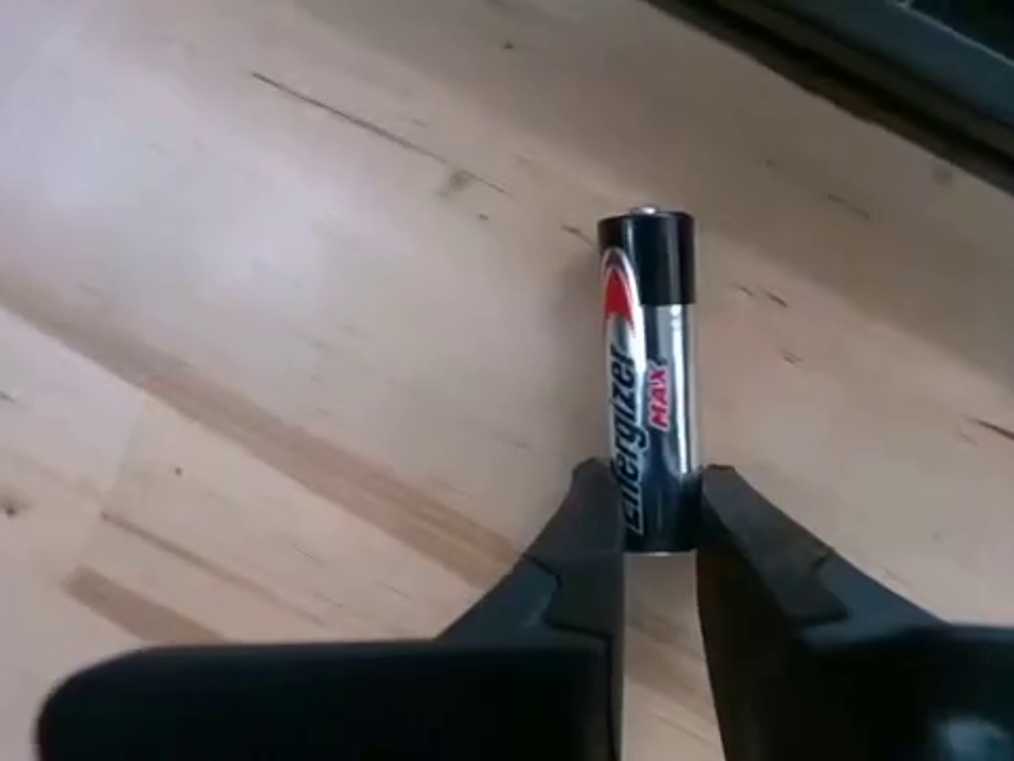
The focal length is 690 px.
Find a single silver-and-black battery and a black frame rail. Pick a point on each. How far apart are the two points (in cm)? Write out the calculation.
Single silver-and-black battery: at (649, 347), depth ≈ 8.7 cm
Black frame rail: at (1004, 106), depth ≈ 8.5 cm
Offset in the image plane ≈ 5.4 cm
Depth offset = 8.7 − 8.5 = 0.2 cm
Straight-line distance = √(offset in the image plane² + depth offset²) = √(5.4² + 0.2²) = 5.4 cm
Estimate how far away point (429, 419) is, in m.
0.10
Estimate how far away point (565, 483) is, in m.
0.10
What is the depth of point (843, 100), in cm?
9.1
